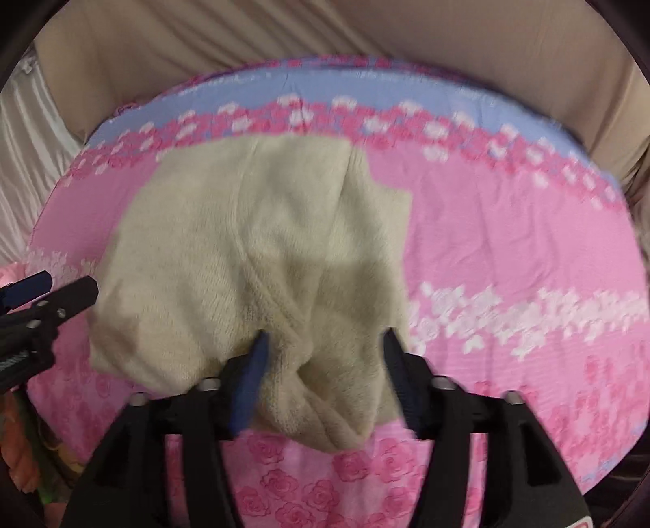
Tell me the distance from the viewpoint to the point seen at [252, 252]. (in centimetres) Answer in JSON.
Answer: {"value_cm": 15.3}
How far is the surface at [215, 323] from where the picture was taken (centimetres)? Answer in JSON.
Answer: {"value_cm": 13.6}
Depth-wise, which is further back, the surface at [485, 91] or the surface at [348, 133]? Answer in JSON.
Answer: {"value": "surface at [485, 91]"}
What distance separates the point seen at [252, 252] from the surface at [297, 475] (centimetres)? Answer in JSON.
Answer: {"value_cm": 17.7}
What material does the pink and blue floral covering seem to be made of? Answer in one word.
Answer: fabric
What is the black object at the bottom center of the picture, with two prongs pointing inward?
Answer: a gripper
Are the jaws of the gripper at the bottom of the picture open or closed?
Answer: open
